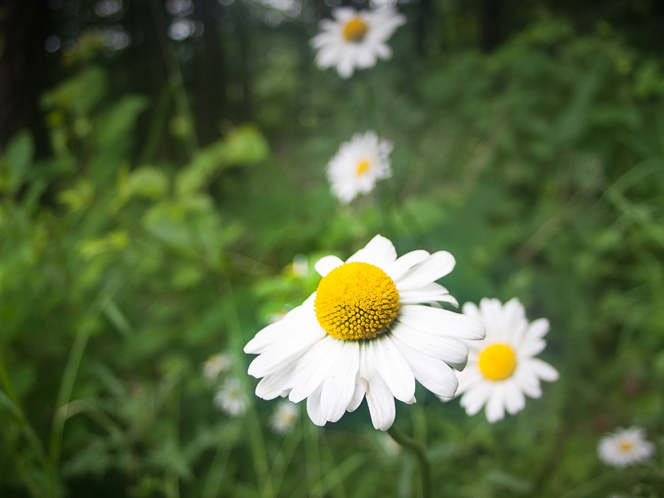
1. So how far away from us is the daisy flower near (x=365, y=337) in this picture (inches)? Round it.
4 inches
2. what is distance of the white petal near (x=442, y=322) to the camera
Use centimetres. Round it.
10 centimetres
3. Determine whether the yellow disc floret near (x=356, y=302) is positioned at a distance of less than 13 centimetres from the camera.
yes
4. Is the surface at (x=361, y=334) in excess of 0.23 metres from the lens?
no
